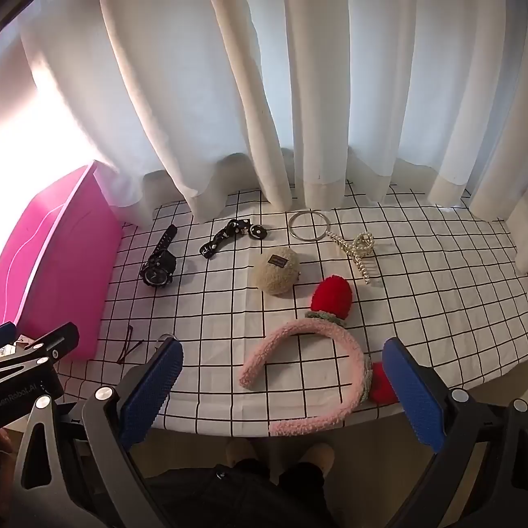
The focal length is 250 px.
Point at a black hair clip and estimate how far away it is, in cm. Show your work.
Location: (237, 226)
Edge pixels: (202, 245), (260, 225)
Span in pixels = sqrt((260 - 202)**2 + (245 - 225)**2) = 61 px
True span ~ 10.7 cm
Distance = focal length * true span / span in pixels = 250 * 10.7 / 61 = 43.9 cm
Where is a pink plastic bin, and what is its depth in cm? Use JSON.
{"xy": [77, 232], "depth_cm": 30.4}
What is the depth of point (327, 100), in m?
0.274
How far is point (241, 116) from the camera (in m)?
0.335
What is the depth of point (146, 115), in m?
0.265
